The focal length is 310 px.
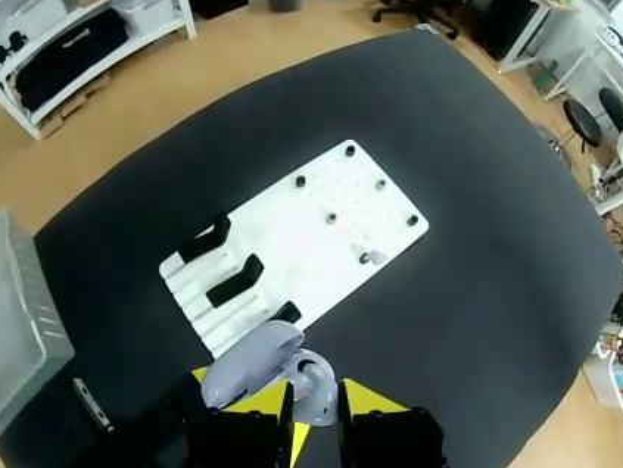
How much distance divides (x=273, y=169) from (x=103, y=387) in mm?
353

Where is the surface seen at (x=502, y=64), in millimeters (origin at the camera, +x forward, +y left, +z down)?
(1600, -1261, -1214)

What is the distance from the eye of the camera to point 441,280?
356mm

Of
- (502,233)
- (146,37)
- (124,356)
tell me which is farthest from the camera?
(146,37)

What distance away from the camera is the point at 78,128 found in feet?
4.359

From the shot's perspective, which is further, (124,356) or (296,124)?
(296,124)

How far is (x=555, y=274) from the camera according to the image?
14.56 inches

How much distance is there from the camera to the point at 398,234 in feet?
1.203

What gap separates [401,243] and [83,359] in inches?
17.05

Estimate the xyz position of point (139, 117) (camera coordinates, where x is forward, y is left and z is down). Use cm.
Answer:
(134.6, 87.8, -62.2)

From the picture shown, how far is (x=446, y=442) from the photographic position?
288 millimetres

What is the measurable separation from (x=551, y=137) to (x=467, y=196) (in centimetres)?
173.0

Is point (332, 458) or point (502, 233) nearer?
point (332, 458)

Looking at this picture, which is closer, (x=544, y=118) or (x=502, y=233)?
(x=502, y=233)

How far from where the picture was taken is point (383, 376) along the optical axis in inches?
12.39

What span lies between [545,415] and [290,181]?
490 mm

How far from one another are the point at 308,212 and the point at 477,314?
0.247m

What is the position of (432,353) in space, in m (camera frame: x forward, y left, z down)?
(0.325, -0.141, 0.138)

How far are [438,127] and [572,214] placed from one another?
29.3 cm

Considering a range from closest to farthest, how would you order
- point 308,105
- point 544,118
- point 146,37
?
point 308,105, point 146,37, point 544,118

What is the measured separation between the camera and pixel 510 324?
13.42 inches

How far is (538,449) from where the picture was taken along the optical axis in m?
0.847

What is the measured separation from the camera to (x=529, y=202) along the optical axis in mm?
408
